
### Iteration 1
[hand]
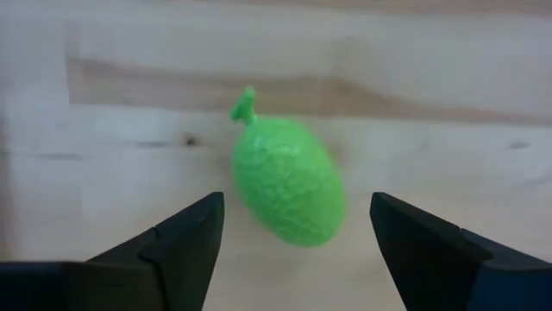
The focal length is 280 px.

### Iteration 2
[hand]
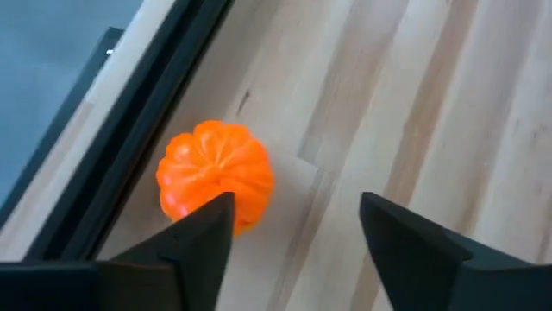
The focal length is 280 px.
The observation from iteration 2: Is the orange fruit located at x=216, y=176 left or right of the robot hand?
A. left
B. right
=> A
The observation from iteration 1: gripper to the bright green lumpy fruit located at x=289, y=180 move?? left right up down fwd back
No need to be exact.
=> 0 cm to the left, 0 cm up, 2 cm forward
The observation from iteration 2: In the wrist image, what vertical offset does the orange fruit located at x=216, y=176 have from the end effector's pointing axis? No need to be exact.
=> 1 cm up
